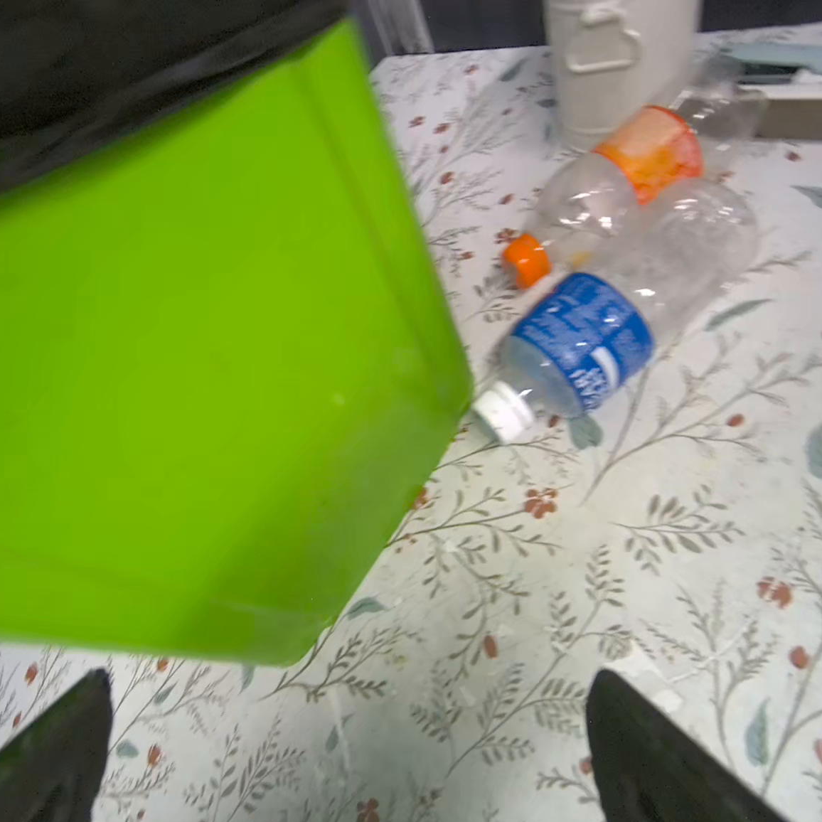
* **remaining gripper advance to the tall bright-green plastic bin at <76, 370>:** 2.8 inches
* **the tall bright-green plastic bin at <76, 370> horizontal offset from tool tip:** 3.0 inches to the left
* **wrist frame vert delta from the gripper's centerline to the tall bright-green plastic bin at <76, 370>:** 1.5 inches up
